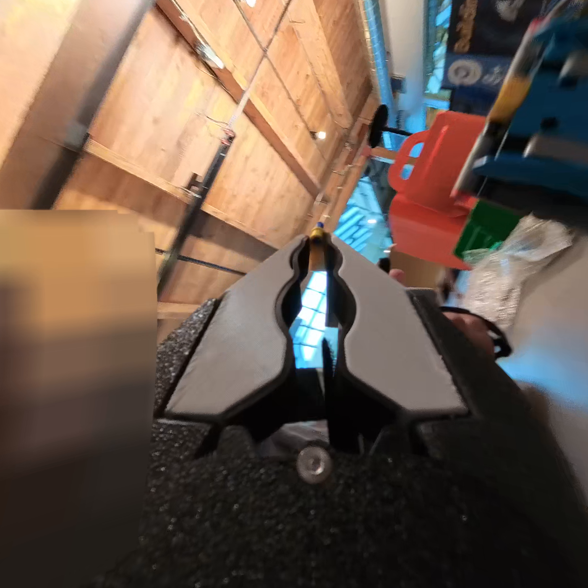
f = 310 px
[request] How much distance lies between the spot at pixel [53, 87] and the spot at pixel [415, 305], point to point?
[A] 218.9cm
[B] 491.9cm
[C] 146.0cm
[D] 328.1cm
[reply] A
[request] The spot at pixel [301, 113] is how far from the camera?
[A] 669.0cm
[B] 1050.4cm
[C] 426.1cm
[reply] C
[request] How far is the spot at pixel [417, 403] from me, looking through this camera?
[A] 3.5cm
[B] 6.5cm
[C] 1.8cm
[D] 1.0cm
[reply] B
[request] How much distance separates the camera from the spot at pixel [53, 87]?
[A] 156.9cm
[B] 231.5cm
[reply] A
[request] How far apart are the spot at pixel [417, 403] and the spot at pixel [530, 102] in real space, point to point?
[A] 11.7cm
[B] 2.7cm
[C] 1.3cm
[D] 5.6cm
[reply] A
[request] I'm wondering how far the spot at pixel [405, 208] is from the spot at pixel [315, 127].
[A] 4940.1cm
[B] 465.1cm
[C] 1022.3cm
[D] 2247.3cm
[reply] B
